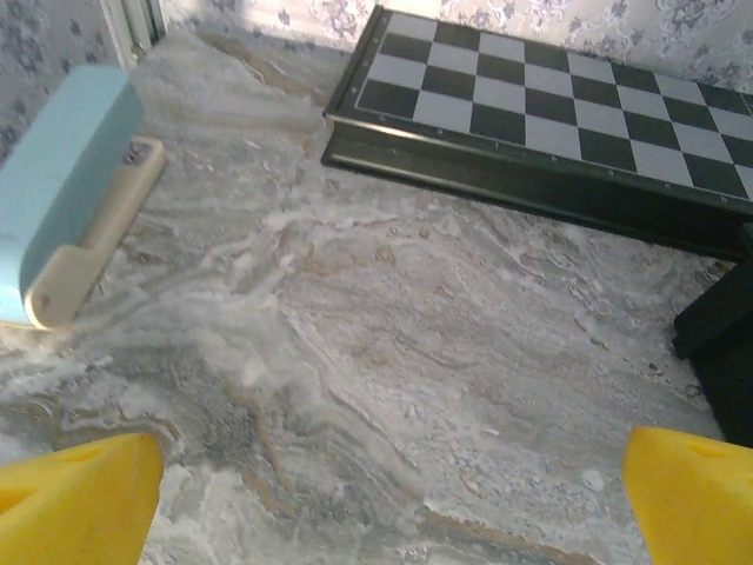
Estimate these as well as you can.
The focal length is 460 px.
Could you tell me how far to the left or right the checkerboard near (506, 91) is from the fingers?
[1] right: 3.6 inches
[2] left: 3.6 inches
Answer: [1]
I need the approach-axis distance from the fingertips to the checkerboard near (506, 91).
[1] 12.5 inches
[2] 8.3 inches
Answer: [1]
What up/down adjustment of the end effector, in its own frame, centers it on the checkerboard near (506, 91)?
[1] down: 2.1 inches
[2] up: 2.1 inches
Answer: [2]
